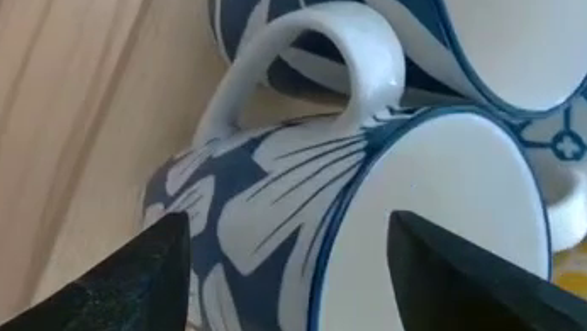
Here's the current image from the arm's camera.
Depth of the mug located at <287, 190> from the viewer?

12 centimeters

